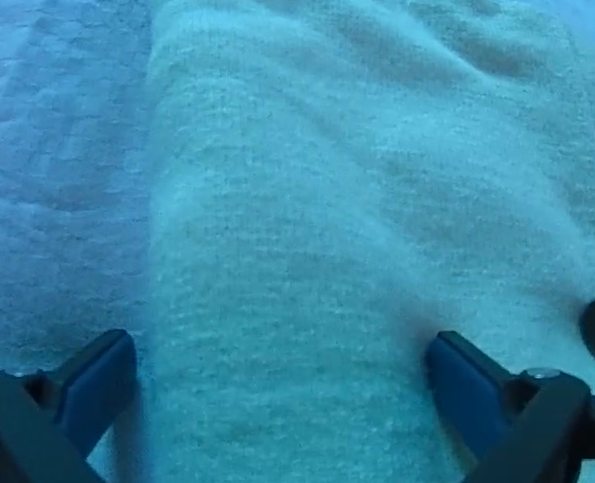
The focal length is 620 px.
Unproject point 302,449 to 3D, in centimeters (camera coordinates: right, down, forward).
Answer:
(0.1, 4.1, 11.8)

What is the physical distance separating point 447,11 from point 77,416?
0.20 m

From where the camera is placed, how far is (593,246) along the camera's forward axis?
0.20 meters

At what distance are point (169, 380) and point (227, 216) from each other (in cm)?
4.0

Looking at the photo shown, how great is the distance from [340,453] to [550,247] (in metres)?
0.11

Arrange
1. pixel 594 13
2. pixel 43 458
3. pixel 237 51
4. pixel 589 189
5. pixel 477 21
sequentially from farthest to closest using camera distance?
pixel 594 13, pixel 477 21, pixel 589 189, pixel 237 51, pixel 43 458

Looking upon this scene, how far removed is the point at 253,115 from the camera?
0.535 ft

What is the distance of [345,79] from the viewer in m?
0.19

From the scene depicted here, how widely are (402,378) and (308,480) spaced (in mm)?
32

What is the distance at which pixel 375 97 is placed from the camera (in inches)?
7.71

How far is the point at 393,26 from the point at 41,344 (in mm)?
161

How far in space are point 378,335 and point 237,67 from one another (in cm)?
8.6

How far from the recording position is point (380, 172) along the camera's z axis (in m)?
0.18

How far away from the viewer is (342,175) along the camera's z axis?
16.7cm

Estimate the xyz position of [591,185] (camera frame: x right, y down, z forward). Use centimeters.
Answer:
(10.7, -1.9, 20.8)

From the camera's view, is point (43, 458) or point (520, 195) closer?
point (43, 458)

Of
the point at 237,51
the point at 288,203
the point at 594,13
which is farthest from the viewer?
the point at 594,13

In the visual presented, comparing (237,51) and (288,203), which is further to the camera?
(237,51)

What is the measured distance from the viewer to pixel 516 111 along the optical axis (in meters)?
0.21

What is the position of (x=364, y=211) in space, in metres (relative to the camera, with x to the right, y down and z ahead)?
(0.018, -0.008, 0.163)

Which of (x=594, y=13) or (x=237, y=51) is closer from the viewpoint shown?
(x=237, y=51)

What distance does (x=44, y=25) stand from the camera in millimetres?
185

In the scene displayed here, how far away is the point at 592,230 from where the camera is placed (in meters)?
0.20
